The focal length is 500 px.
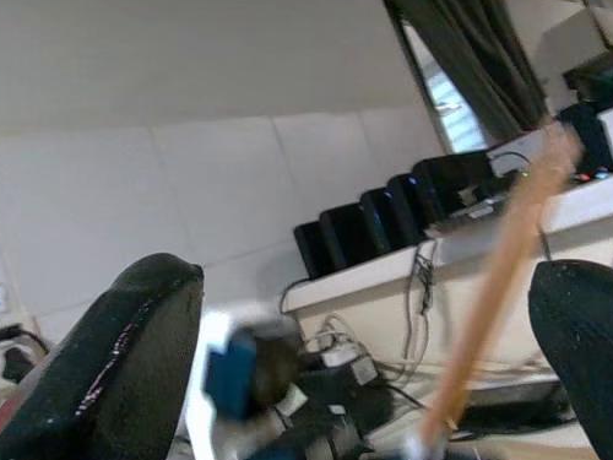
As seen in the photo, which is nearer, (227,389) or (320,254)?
(227,389)

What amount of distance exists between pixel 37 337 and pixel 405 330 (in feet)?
1.889

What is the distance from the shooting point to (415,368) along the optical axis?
0.760 meters

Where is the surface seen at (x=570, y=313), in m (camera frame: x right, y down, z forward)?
(0.045, 0.014, 0.082)

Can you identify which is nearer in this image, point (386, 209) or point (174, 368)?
point (174, 368)

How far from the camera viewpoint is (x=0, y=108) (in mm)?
853

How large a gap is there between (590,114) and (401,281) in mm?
355

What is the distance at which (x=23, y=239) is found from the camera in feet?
2.704

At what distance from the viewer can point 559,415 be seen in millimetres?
531

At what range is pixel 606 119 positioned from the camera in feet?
1.768

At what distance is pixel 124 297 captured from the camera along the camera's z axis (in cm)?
7.5

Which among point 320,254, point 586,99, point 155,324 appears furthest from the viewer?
point 320,254

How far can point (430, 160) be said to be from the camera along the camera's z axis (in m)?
0.779

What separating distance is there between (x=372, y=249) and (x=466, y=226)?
1.017 ft

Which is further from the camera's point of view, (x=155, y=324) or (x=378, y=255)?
(x=378, y=255)

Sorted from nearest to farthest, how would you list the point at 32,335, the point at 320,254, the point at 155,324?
the point at 155,324, the point at 32,335, the point at 320,254

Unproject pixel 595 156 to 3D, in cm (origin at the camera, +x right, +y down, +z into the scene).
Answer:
(33.7, -8.6, 55.7)

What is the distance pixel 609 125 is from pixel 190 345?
59.1 centimetres

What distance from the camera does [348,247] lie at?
3.003 feet

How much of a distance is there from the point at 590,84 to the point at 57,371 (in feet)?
2.101

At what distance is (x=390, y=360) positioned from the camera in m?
0.810

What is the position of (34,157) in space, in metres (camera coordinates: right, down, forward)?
(-0.461, -0.123, 0.859)

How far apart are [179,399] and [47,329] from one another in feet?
2.707
